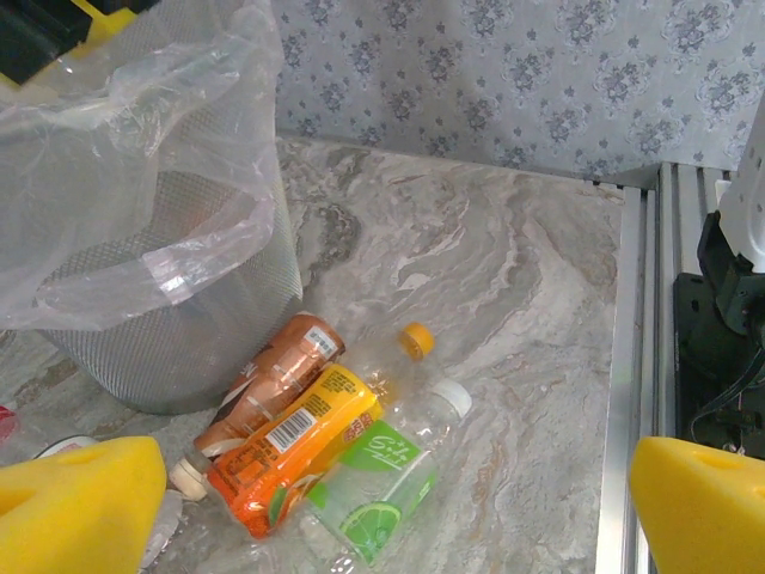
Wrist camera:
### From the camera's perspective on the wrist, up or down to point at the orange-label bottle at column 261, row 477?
Nudge it down.

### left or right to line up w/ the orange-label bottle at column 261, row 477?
I'm going with left.

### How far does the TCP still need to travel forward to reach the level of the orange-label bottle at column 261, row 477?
Approx. 15.5 cm.

